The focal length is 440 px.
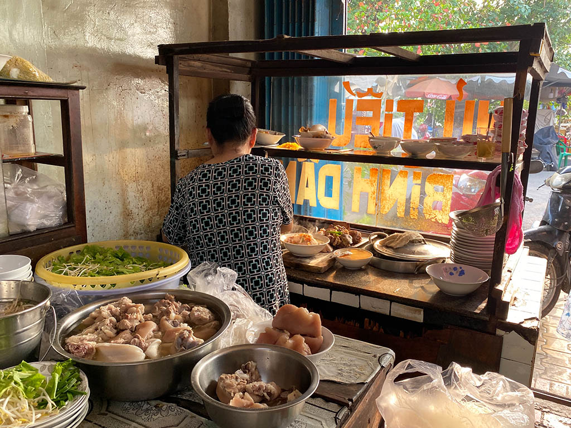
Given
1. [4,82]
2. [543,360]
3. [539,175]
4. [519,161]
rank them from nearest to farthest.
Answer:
[4,82] < [519,161] < [543,360] < [539,175]

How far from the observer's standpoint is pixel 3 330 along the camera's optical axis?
3.69 ft

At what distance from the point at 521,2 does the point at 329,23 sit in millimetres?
1983

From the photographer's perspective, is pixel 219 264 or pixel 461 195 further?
pixel 461 195

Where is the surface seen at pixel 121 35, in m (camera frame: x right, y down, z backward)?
(-1.16, -1.26, -3.14)

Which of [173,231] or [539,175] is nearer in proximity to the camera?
[173,231]

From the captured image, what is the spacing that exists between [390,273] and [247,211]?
3.95 ft

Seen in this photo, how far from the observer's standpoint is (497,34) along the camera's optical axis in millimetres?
1947

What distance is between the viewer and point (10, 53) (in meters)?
2.44

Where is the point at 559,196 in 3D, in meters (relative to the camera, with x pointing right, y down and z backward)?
(2.55, -0.16, -4.13)

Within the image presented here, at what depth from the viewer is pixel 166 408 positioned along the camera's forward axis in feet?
3.94

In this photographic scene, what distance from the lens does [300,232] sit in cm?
355

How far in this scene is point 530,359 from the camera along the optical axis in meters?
2.23

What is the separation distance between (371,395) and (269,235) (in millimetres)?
1032

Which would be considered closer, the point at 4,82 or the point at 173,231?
the point at 4,82

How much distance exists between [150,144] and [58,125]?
81cm

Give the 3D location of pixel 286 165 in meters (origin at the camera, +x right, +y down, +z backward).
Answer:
(0.01, -0.47, -4.29)

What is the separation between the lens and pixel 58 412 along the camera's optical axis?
0.99 meters

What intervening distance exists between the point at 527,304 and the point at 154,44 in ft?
10.2

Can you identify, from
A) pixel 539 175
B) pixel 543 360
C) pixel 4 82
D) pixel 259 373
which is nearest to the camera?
pixel 259 373

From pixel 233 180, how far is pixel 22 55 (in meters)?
1.51

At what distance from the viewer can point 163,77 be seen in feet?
11.6

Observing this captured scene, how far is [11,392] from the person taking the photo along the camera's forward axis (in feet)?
3.31
